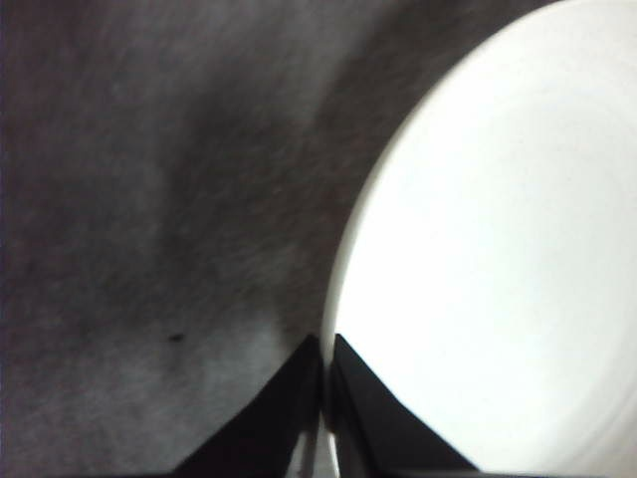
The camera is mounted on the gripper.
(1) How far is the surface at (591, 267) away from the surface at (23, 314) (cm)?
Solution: 17.0 centimeters.
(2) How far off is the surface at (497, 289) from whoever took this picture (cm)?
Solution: 13.8 centimeters.
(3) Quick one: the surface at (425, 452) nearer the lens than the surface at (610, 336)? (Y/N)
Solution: Y.
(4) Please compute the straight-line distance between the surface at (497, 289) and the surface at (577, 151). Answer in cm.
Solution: 5.1 centimeters.
